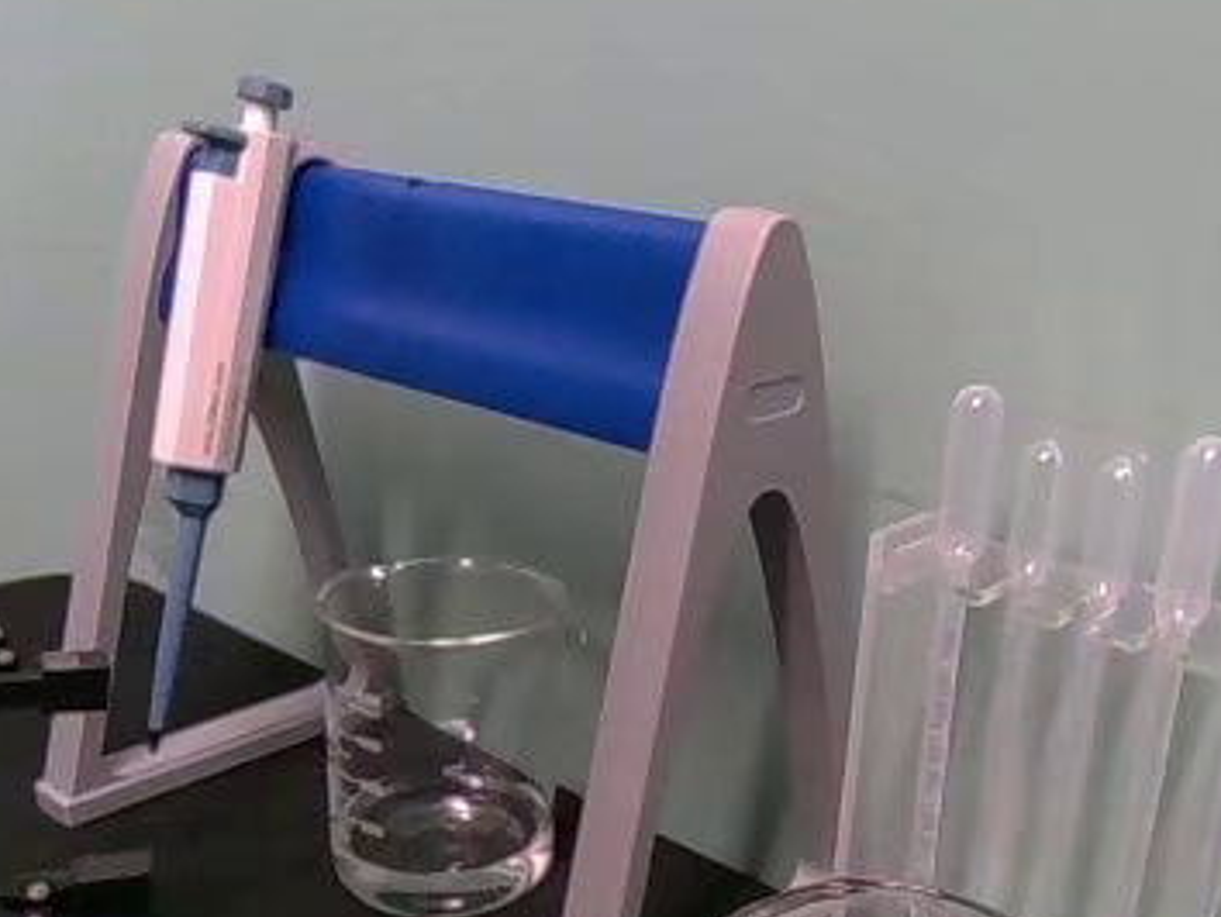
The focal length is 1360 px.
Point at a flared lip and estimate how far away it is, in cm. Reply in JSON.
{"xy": [546, 594], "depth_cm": 51.9}
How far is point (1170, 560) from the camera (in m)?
0.355
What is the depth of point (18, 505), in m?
0.882
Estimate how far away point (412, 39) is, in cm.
55.5
